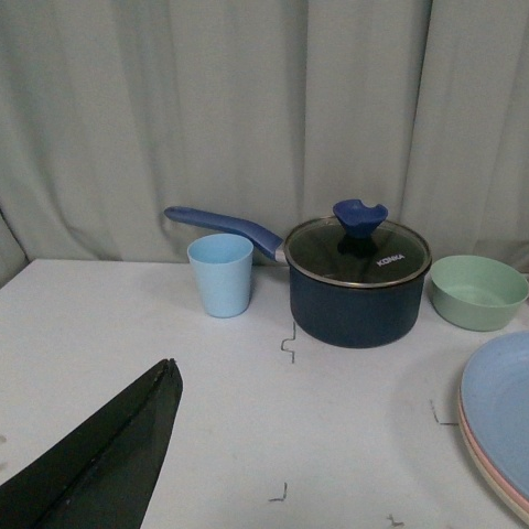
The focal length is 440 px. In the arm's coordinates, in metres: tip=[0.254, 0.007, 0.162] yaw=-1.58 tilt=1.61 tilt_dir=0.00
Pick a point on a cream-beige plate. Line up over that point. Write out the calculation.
Cream-beige plate: at (486, 473)
Where the gripper would land: below the image
Error right in the image ≈ 0.137 m
Error up in the image ≈ 0.148 m
Image right, in the arm's axes = (cos(yaw), sin(yaw)) = (cos(-1.58), sin(-1.58)) = (-0.009, -1.000)
Image up, in the arm's axes = (-sin(yaw), cos(yaw)) = (1.000, -0.009)
Move = error right × image right + error up × image up = 0.137 × (-0.009, -1.000) + 0.148 × (1.000, -0.009) = (0.147, -0.138) m
Target = tip + move = (0.254, 0.007) + (0.147, -0.138) = (0.401, -0.131) m
Length of the move = √(0.147² + (-0.138)²) = 0.202 m
Lined up before moving (within 0.02 m)? 0.202 ≥ 0.02, so no
